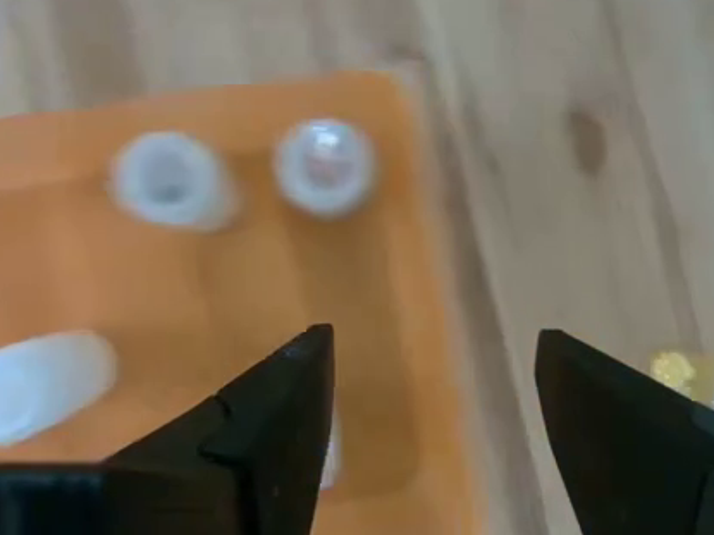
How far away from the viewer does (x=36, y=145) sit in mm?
261

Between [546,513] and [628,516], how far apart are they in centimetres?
22.4

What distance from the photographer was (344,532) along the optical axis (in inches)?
10.38

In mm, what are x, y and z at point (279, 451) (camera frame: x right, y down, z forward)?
(-10, 24, 73)

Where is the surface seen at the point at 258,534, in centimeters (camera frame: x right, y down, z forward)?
(-1.2, 3.2, 6.7)

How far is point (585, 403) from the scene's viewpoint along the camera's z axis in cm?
8.0

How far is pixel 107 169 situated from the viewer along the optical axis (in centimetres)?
26.2

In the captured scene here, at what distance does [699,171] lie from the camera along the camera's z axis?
271 millimetres

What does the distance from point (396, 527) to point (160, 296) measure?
15.5 cm

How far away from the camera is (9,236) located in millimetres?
260

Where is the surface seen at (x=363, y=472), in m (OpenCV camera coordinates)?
(0.004, 0.097, 0.264)

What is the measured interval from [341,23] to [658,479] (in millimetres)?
252

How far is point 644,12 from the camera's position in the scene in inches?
10.65

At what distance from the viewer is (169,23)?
264mm

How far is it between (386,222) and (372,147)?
0.037 m

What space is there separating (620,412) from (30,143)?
274 millimetres

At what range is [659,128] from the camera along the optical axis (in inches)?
10.65

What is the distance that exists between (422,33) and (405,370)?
16.3 cm
